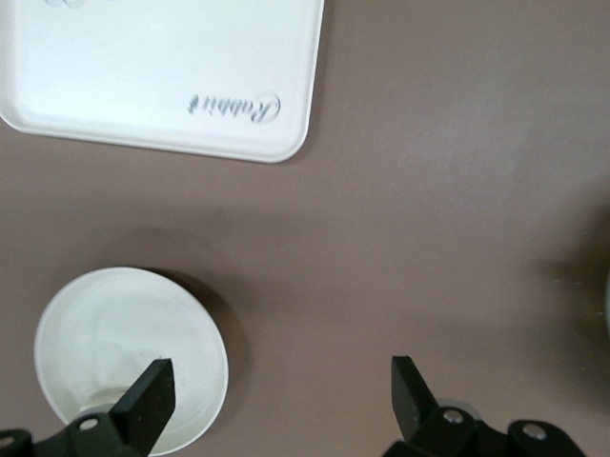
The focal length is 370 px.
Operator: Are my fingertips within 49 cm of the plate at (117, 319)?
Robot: Yes.
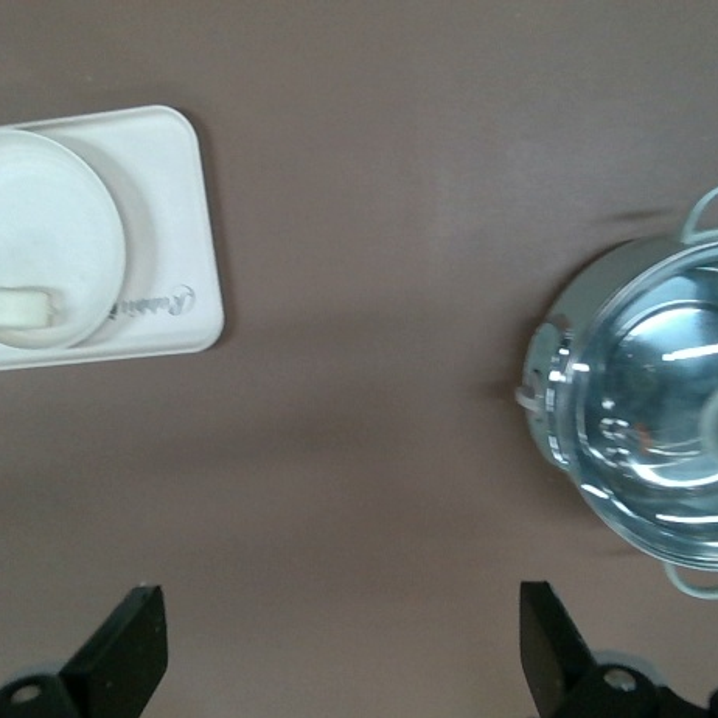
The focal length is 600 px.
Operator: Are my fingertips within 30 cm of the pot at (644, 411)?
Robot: No.
